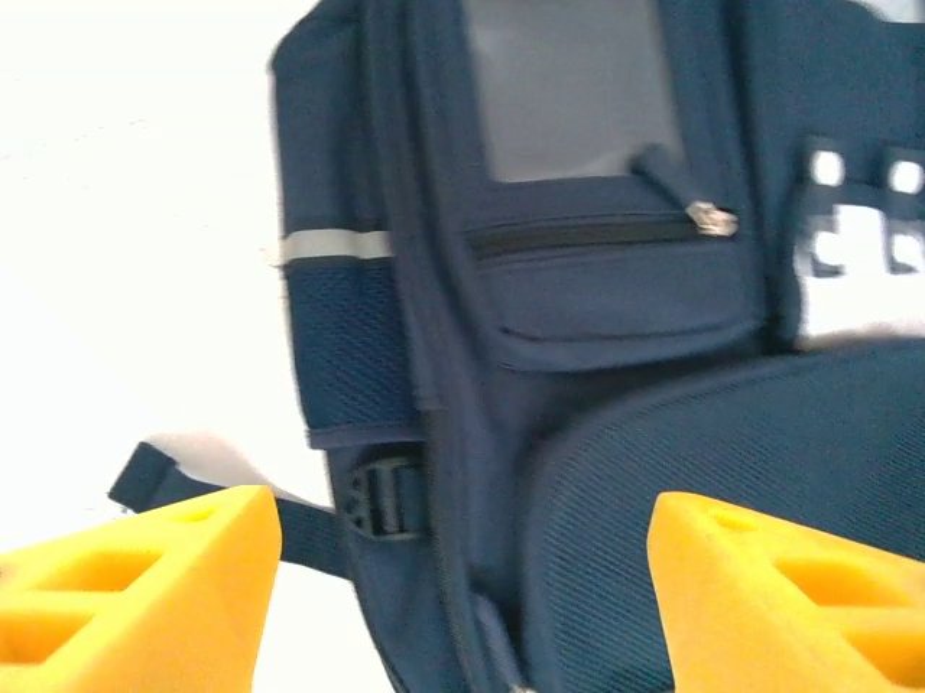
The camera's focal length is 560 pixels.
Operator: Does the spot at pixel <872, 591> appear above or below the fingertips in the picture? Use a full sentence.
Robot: In the picture, the spot at pixel <872, 591> is below the fingertips.
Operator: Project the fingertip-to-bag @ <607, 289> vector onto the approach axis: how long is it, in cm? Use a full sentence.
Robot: The forward offset of the bag @ <607, 289> from the gripper's fingertips along the approach axis is 11.7 cm.
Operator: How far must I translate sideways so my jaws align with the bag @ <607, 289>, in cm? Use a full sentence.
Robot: The left/right displacement of the bag @ <607, 289> relative to the tool tip is 5.0 cm right.
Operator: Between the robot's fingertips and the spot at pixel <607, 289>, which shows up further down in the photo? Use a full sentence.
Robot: In the photo, the robot's fingertips appear further down.
